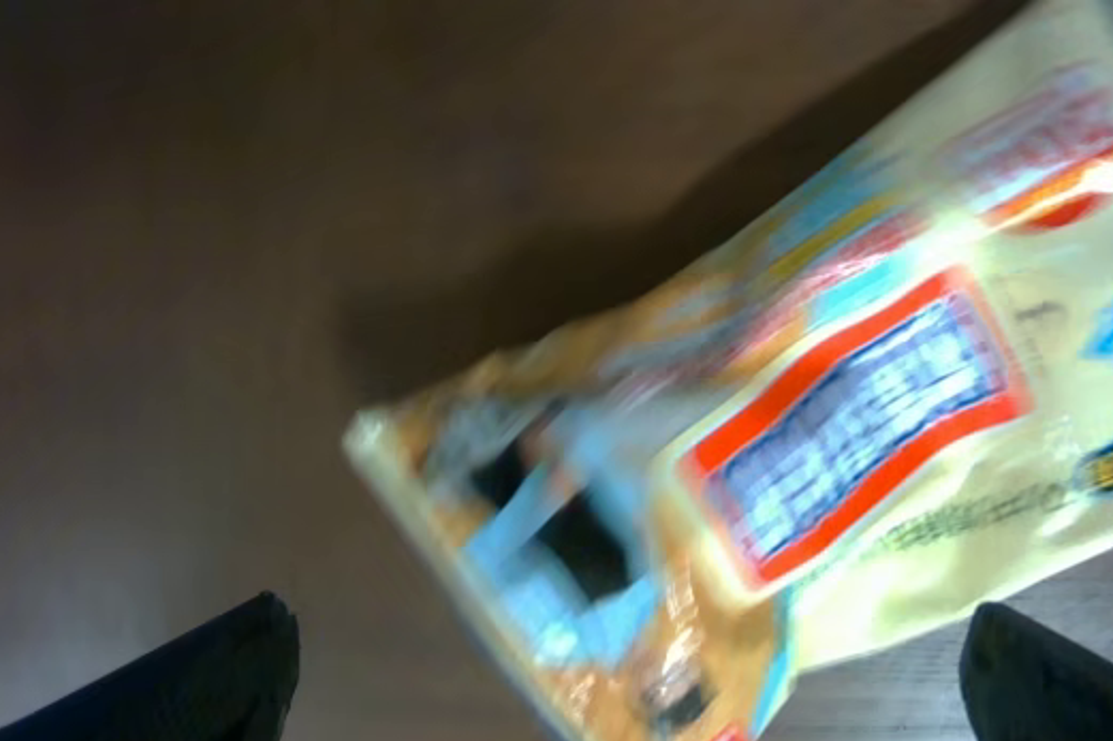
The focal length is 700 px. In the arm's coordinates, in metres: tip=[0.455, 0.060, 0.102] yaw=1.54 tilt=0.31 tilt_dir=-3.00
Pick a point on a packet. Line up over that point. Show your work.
Packet: pixel (966, 376)
Spot straight below the gripper: (639, 524)
Error right in the picture: about 0.073 m
Error up in the picture: about 0.028 m
Picture right, in the arm's axes = (cos(yaw), sin(yaw)) = (cos(1.54), sin(1.54)) = (0.031, 1.000)
Picture up, in the arm's axes = (-sin(yaw), cos(yaw)) = (-1.000, 0.031)
Move = error right * picture right + error up * picture up = 0.073 * (0.031, 1.000) + 0.028 * (-1.000, 0.031) = (-0.026, 0.074) m
Goal = tip + move = (0.455, 0.060) + (-0.026, 0.074) = (0.429, 0.134) m
Distance to move = sqrt((-0.026)^2 + 0.074^2) = 0.078 m
Lined up to begin with (within 0.02 m)? 0.078 >= 0.02, so no
